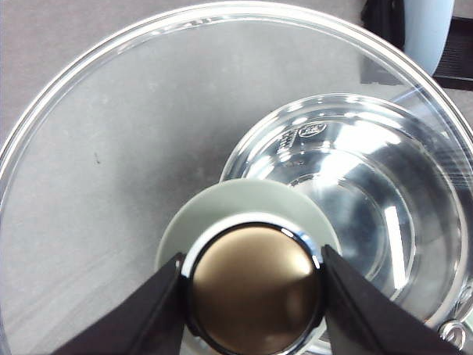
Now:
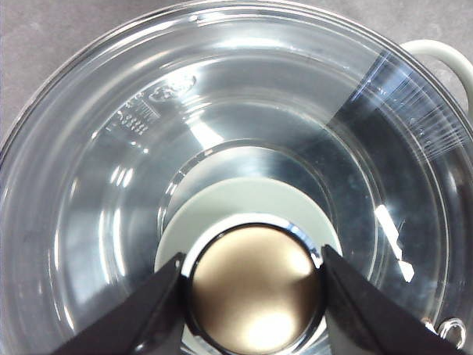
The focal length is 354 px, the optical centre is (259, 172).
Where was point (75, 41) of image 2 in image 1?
[235, 98]
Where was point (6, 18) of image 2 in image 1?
[196, 76]
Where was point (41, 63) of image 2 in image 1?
[211, 106]
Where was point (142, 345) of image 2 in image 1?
on the gripper
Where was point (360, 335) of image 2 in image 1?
on the gripper
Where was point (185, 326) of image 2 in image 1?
on the gripper
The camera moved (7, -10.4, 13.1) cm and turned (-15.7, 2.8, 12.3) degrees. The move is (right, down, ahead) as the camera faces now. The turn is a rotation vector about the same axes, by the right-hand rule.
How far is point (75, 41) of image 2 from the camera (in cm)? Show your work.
In image 1: (235, 98)
Lens distortion: small
Without the rotation = (235, 98) rotated by (15.7, -2.8, -12.3) degrees = (186, -2)
Shift in x = 186 - 75 = 111 px
Pixels from centre = 186 - 259 = -73 px
Depth = (focal length × move right - pixels from centre × move ahead) / shift = (354 × 7 - (-73) × 13.1) / 111 = (2478 - (-956.3)) / 111 = 3434.3 / 111 = 30.9 cm
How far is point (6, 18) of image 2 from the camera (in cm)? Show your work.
In image 1: (196, 76)
Lens distortion: small
Without the rotation = (196, 76) rotated by (15.7, -2.8, -12.3) degrees = (137, -20)
Shift in x = 137 - 6 = 131 px
Pixels from centre = 137 - 259 = -122 px
Depth = (focal length × move right - pixels from centre × move ahead) / shift = (354 × 7 - (-122) × 13.1) / 131 = (2478 - (-1598.2)) / 131 = 4076.2 / 131 = 31.1 cm
